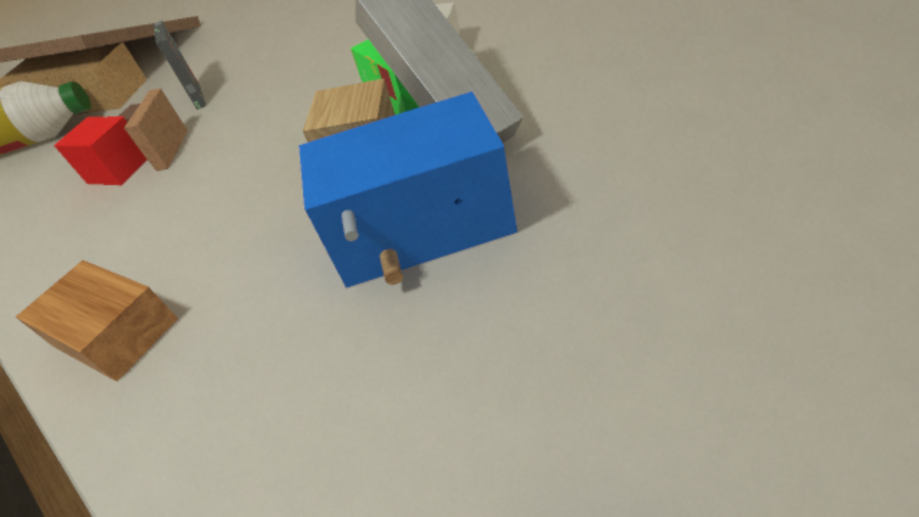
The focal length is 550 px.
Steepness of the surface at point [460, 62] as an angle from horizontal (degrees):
34 deg
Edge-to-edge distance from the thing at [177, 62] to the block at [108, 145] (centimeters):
7.5 cm
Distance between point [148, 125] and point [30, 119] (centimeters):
17.1 cm
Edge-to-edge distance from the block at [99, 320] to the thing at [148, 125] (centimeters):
14.3 cm
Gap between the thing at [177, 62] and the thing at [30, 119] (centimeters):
10.0 cm
